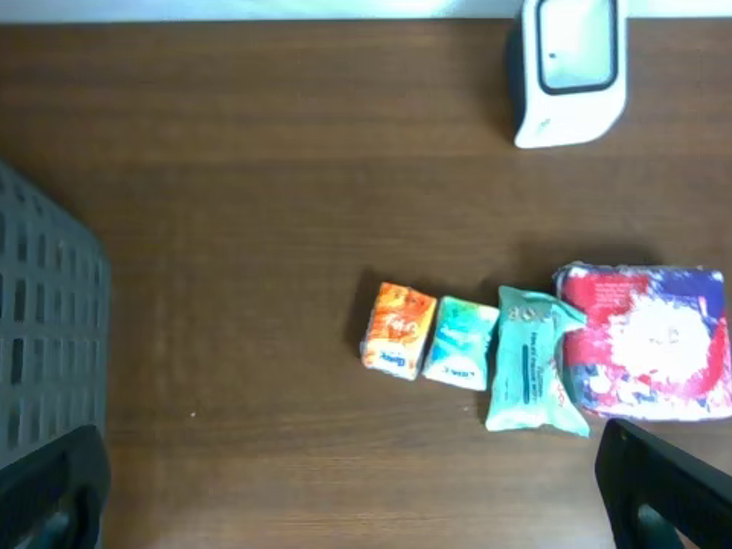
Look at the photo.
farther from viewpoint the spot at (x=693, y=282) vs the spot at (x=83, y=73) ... The spot at (x=83, y=73)
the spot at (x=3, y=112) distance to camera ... 0.477 m
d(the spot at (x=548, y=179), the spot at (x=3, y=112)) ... 0.541 m
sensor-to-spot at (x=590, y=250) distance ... 0.481 m
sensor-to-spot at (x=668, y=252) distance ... 0.484 m
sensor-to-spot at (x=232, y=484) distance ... 0.436 m
